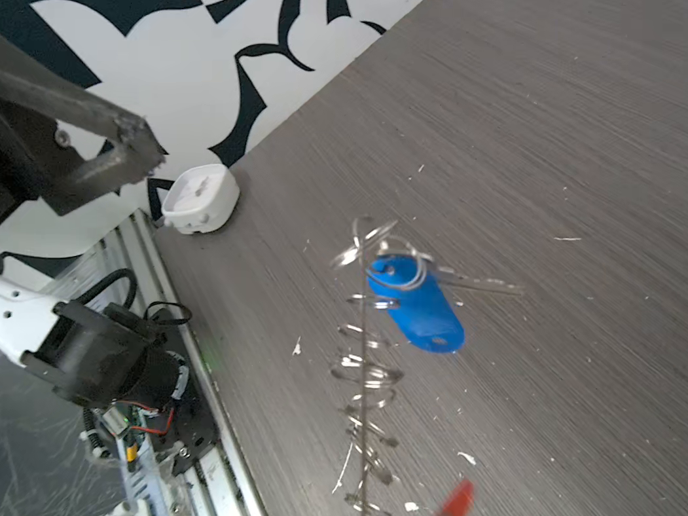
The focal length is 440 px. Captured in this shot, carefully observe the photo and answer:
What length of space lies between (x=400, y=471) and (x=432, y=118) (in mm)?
395

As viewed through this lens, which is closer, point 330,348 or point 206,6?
point 330,348

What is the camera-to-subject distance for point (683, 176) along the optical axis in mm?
400

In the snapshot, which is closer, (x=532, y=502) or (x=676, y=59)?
(x=532, y=502)

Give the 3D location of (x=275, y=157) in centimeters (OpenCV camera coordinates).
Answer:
(-9.8, -13.2, 64.6)

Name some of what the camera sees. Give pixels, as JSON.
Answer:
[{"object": "blue-tagged key", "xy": [418, 308]}]

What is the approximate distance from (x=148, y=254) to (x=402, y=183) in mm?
379

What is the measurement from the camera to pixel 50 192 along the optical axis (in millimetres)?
184

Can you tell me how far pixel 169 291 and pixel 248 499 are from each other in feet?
0.946

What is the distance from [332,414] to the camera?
41.8cm

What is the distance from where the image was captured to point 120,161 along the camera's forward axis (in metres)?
0.158

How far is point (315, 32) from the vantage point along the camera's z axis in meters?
0.711

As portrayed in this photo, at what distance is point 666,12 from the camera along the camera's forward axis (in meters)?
0.504

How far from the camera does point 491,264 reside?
1.416 feet

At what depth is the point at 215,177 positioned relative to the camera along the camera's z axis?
2.022ft

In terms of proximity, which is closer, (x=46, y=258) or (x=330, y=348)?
(x=330, y=348)

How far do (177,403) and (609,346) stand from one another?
43.0 cm

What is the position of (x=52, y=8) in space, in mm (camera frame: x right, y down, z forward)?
(-331, -266, 537)
